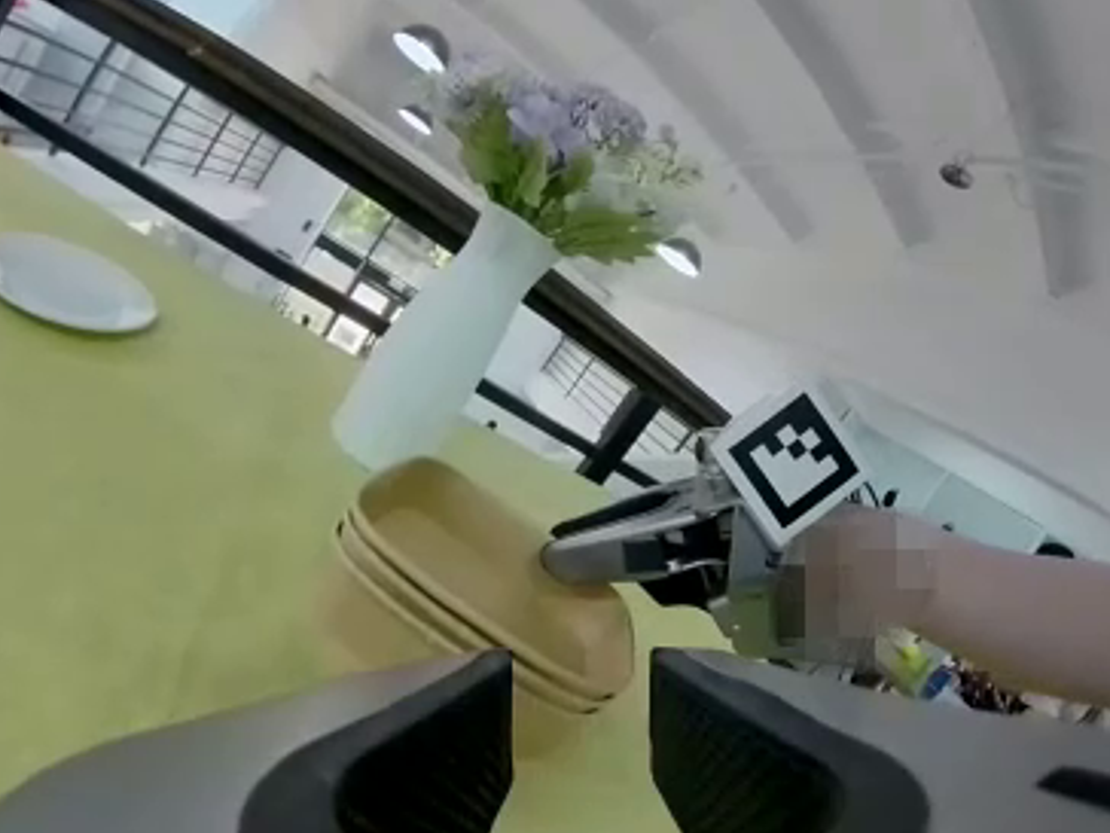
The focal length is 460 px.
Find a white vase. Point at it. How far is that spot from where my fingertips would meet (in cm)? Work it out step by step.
Where the fingertips would meet: pixel (618, 636), depth ≈ 11.0 cm
White vase: pixel (419, 376), depth ≈ 35.1 cm
Ahead = object depth − fingertip depth = 35.1 − 11.0 = 24.1 cm
Right of the fingertips ≈ -14.2 cm
Down from the fingertips ≈ -9.2 cm
Straight-line distance = √(ahead² + right² + down²) = √(24.1² + (-14.2)² + (-9.2)²) = 29.4 cm
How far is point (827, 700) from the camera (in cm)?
7.7
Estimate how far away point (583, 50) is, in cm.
361.1
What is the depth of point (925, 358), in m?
3.577
